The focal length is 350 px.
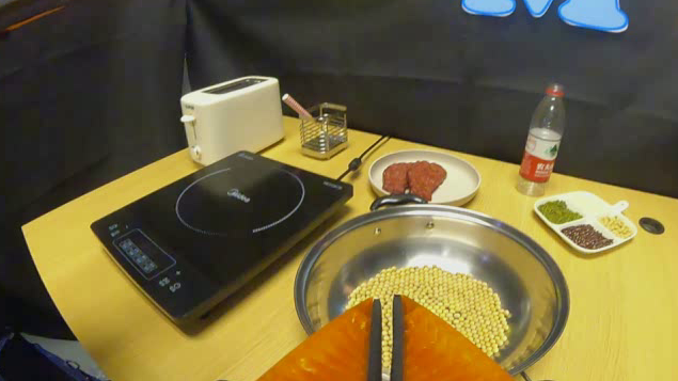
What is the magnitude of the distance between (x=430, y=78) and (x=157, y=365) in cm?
77.5

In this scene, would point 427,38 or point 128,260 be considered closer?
point 128,260

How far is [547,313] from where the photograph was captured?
282mm

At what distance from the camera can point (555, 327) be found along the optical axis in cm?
25.2

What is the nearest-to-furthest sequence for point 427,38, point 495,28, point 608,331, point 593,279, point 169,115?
point 608,331 → point 593,279 → point 495,28 → point 427,38 → point 169,115

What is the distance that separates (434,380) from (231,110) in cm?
64.1

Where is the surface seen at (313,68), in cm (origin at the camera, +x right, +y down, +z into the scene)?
(-7.4, -36.1, 85.2)

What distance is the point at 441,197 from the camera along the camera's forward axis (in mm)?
590

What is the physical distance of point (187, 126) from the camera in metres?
0.620

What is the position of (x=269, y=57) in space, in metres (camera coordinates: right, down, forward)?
(-0.209, -0.424, 0.898)

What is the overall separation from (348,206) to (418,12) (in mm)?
506

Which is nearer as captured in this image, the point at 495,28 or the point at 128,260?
the point at 128,260

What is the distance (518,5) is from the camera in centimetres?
53.1

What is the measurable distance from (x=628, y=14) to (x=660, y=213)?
1.516ft

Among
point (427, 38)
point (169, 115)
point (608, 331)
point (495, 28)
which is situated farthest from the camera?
point (169, 115)

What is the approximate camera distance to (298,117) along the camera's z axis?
993mm

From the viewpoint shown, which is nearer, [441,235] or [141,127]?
[441,235]

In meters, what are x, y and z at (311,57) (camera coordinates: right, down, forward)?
(-0.081, -0.394, 0.837)

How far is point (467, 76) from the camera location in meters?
0.667

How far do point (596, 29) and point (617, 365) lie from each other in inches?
26.13

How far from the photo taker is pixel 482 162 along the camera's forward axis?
708 mm

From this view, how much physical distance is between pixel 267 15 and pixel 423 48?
464 millimetres

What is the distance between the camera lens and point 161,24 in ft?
2.893
